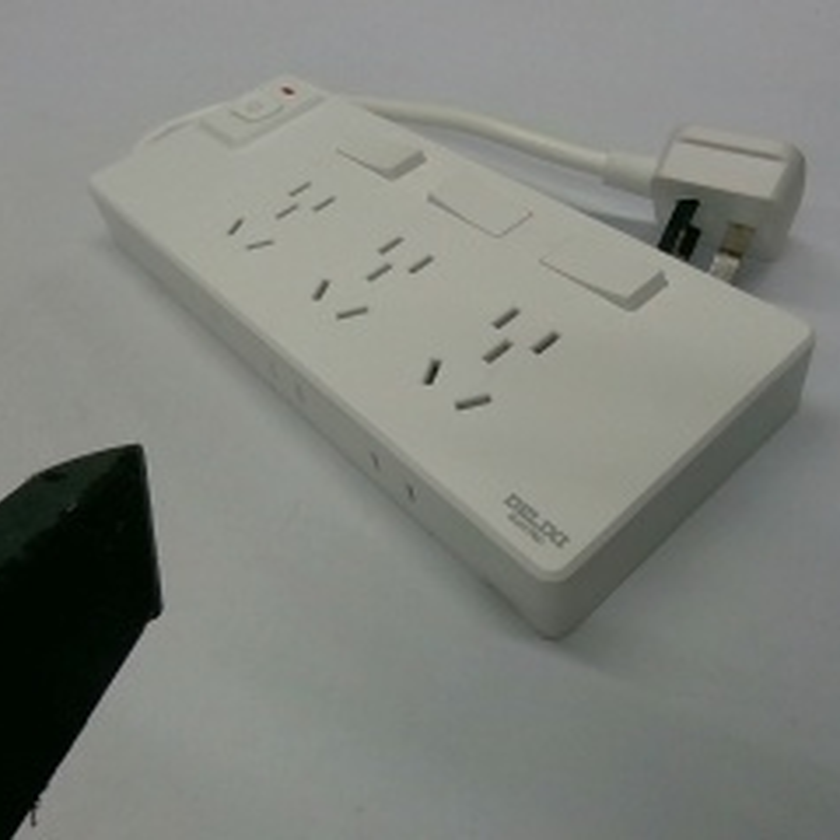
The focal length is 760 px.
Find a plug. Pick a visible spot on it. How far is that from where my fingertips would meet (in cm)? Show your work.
Where the fingertips would meet: at (495, 478), depth ≈ 11.2 cm
Plug: at (729, 176), depth ≈ 19.1 cm
Forward = object depth - fingertip depth = 19.1 - 11.2 = 7.9 cm
Right of the fingertips ≈ 6.6 cm
Down from the fingertips ≈ -7.0 cm
Total distance = √(forward² + right² + down²) = √(7.9² + 6.6² + (-7.0)²) = 12.4 cm
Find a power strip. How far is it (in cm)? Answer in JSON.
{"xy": [544, 376], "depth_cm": 16.7}
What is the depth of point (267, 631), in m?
0.165
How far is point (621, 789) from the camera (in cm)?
13.5
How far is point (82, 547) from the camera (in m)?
0.078
